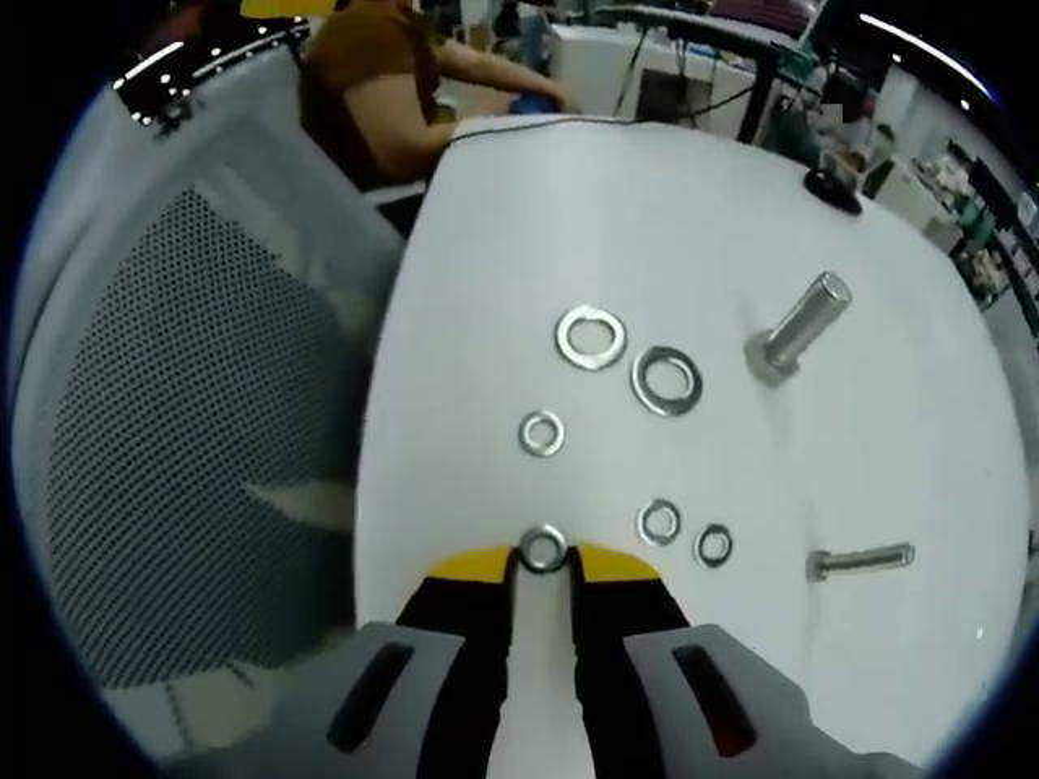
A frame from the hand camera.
If a laser pointer held at the small silver steel washer at (539, 417) put its dot on the large bolt at (773, 349), in which direction across the image was it shining, right or left? -> right
For someone standing opposite the camera and facing it, is the small silver steel washer at (539, 417) to their right or left of the large bolt at (773, 349)? -> right
